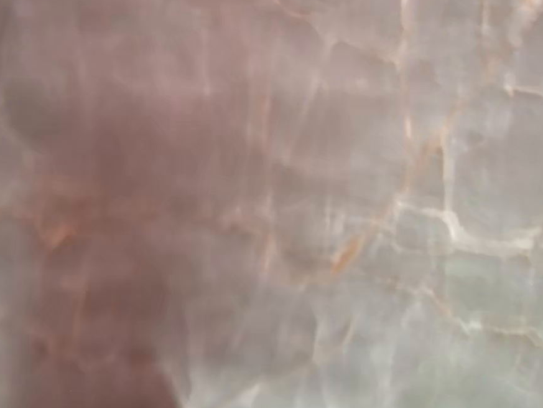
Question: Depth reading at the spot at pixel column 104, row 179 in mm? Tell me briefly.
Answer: Estimated at 86mm.

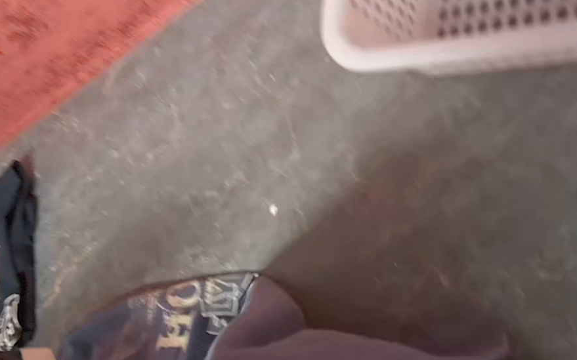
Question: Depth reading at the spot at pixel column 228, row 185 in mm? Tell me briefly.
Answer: Estimated at 453mm.

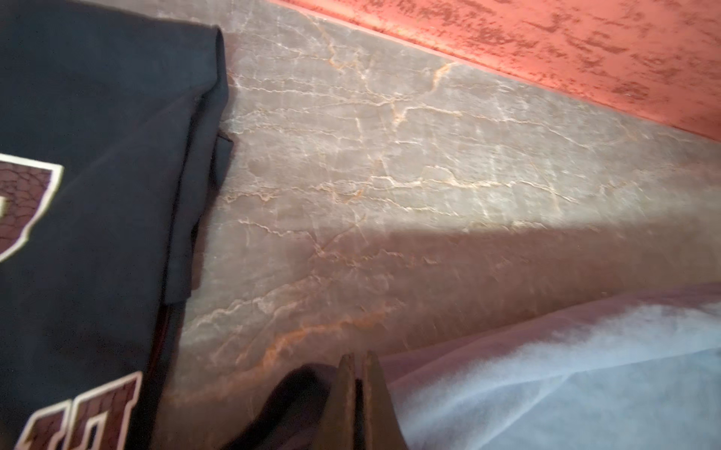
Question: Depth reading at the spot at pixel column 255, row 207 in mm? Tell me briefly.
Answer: Estimated at 179mm.

